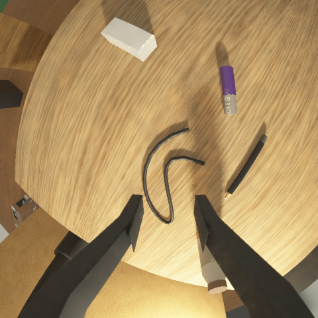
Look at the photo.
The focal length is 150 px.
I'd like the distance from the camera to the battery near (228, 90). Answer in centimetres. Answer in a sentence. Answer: The distance between the lens and the battery near (228, 90) is 15.7 centimetres.
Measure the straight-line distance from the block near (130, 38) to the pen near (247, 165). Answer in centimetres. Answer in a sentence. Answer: The 3D distance between the block near (130, 38) and the pen near (247, 165) comes to 23.4 centimetres.
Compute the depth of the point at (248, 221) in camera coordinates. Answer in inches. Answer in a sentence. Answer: The point at (248, 221) sits 9.2 inches from the camera.
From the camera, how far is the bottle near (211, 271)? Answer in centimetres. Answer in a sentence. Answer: The z-distance from the camera to the bottle near (211, 271) is 16.9 centimetres.
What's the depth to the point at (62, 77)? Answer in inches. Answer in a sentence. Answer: Seen from the camera, the point at (62, 77) lies at a depth of 7.3 inches.
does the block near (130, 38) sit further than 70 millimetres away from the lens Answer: yes
